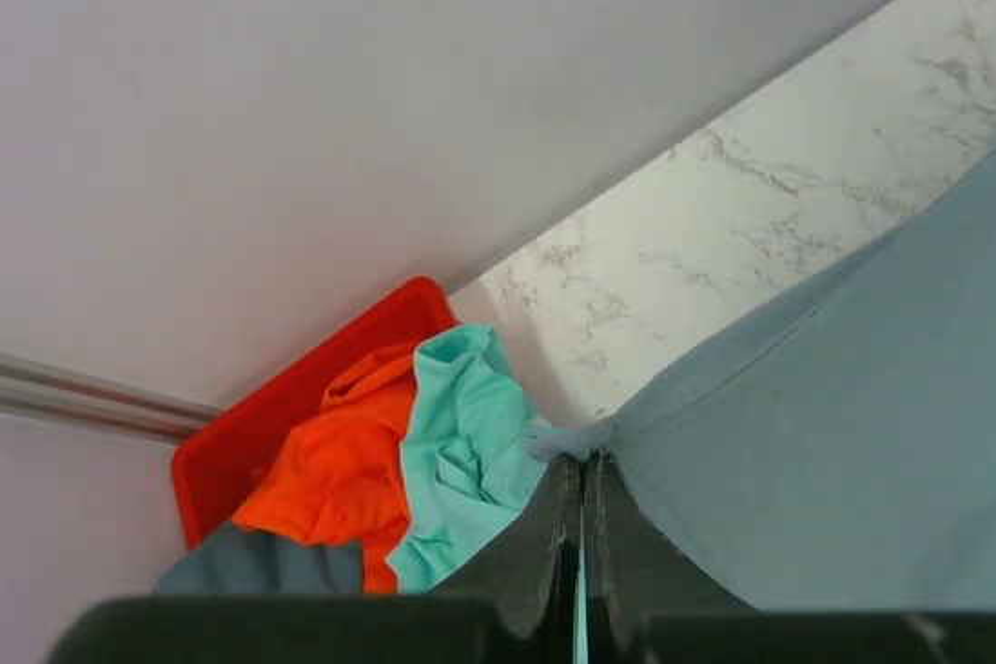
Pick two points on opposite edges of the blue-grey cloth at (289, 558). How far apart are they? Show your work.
True span: about 13.0 cm
Endpoints: (182, 558), (361, 558)
Apparent span = 361 - 182 = 179 px
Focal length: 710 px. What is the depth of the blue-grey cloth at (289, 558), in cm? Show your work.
Depth = focal length * true span / apparent span = 710 * 13.0 / 179 = 51.6 cm
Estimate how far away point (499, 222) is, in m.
0.600
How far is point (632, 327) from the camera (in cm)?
57.2
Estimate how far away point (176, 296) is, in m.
0.516
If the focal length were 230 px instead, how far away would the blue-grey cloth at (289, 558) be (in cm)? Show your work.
Depth = focal length * true span / apparent span = 230 * 13.0 / 179 = 16.7 cm
